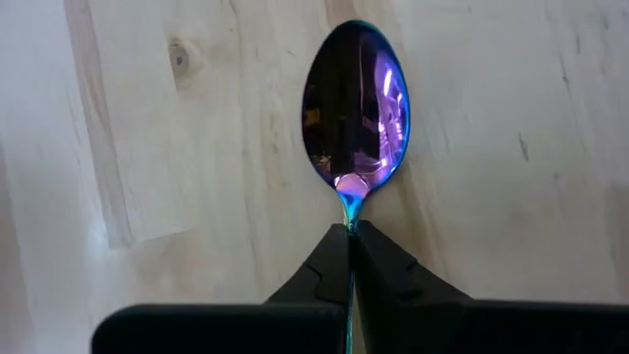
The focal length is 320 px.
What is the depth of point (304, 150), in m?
0.11
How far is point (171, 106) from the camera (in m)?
0.12
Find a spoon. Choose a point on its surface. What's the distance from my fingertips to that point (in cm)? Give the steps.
Where the fingertips would meet: pixel (347, 236), depth ≈ 11.0 cm
Spoon: pixel (356, 103), depth ≈ 10.4 cm
Ahead = object depth - fingertip depth = 10.4 - 11.0 = -0.6 cm
Right of the fingertips ≈ 0.3 cm
Down from the fingertips ≈ -4.4 cm
Total distance = sqrt(ahead^2 + right^2 + down^2) = sqrt((-0.6)^2 + 0.3^2 + (-4.4)^2) = 4.5 cm
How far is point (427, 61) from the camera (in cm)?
10.6
